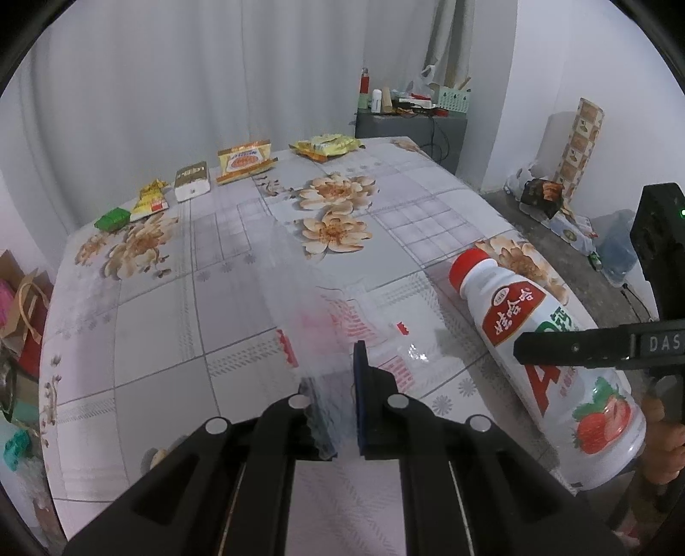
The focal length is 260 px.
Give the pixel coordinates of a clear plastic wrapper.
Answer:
(317,317)

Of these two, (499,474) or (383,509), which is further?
(383,509)

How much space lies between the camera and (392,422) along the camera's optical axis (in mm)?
73

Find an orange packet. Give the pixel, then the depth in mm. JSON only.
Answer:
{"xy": [244, 161], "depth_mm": 355}

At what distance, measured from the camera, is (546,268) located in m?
0.237

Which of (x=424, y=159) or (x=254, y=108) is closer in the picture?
(x=424, y=159)

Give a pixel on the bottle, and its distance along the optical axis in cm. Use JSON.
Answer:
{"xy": [514, 317], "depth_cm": 13.7}

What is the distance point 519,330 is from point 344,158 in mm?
369

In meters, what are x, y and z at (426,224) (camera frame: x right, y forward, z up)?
(0.093, 0.279, 0.071)

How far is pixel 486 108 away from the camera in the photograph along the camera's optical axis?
3.104ft

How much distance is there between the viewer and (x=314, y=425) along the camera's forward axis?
73 mm

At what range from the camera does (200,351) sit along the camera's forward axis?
0.588 feet

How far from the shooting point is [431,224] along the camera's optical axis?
0.280 metres

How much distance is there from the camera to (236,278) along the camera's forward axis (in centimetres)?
22.7

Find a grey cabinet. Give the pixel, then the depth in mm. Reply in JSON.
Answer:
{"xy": [411, 128], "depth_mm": 920}

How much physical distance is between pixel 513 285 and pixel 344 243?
160 millimetres

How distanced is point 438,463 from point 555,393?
0.114 m

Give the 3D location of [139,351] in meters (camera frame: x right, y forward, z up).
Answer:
(-0.176, 0.174, -0.055)

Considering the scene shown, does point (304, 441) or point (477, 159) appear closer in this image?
point (304, 441)

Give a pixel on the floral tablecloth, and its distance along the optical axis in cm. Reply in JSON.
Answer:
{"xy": [171, 278], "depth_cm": 22.7}

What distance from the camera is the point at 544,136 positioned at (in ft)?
3.646

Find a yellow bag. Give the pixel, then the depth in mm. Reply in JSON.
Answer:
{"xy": [328, 146], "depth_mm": 368}

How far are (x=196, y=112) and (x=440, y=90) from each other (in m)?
1.046
